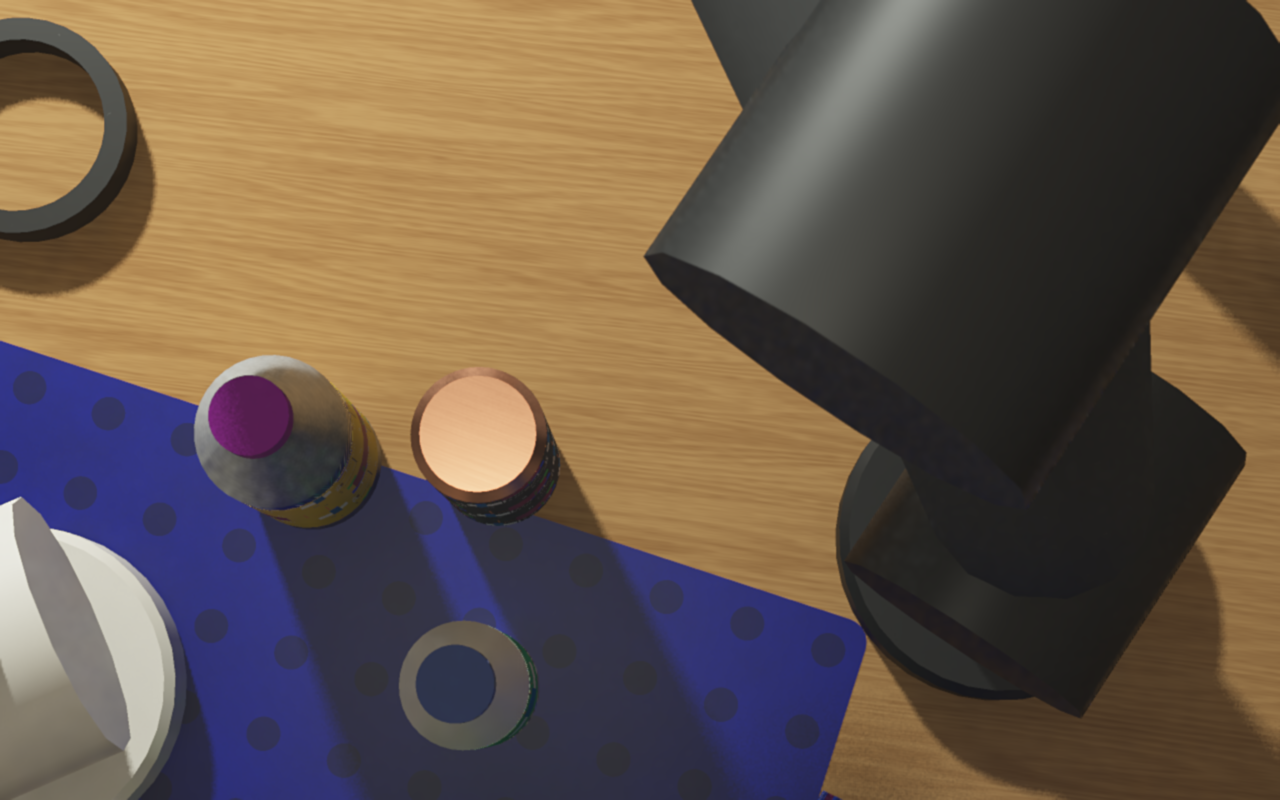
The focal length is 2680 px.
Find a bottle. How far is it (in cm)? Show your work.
Pixel: (468, 686)
Opposite edges: (469, 621), (469, 749)
Span in the image = 749 - 621 = 128 px
True span ≈ 5.0 cm
Distance from the camera = focal length · true span / span in the image = 2680 · 5.0 / 128 = 104.7 cm
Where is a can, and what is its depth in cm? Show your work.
Pixel: (486, 445)
Opposite edges: (440, 492), (535, 397)
Span in the image = √((535 - 440)² + (492 - 397)²) = 134 px
True span ≈ 5.2 cm
Distance from the camera = focal length · true span / span in the image = 2680 · 5.2 / 134 = 104.0 cm
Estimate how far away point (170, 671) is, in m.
1.127
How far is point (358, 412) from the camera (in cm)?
112.3
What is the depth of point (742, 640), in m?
1.158
